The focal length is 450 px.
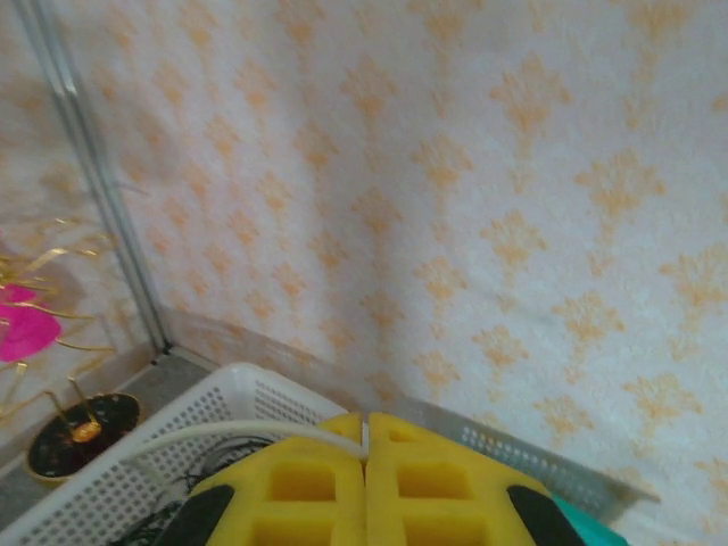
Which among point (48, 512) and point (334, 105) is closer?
point (334, 105)

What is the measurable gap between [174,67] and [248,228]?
20.8 centimetres

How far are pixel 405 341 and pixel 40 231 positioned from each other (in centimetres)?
57.2

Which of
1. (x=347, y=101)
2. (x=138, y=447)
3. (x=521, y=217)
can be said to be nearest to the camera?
(x=521, y=217)

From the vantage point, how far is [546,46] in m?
0.310

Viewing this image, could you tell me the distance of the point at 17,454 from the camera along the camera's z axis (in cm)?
69.9

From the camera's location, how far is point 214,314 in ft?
2.453

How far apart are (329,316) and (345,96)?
0.923 feet

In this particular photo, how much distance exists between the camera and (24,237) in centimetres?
64.6

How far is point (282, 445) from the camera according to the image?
0.253 ft

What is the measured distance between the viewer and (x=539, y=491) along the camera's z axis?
0.063m

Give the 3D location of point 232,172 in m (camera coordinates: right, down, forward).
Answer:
(-0.170, -0.121, 0.553)

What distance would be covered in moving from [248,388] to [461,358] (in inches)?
12.22

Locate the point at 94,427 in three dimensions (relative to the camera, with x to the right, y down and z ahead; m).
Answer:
(-0.404, 0.233, 0.650)

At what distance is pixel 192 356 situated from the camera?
2.714ft

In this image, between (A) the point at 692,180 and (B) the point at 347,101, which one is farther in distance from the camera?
(B) the point at 347,101

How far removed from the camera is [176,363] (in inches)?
31.72
